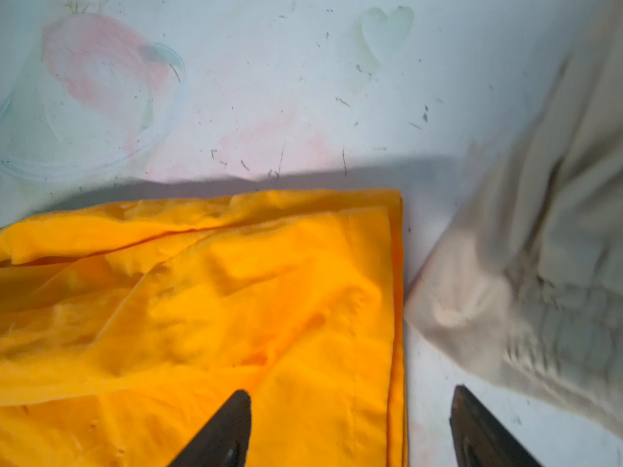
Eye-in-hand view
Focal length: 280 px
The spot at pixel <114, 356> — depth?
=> 19 cm
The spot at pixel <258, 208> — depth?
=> 19 cm
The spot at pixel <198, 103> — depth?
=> 23 cm
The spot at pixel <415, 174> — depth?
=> 17 cm
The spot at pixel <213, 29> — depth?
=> 23 cm
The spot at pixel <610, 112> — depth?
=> 10 cm
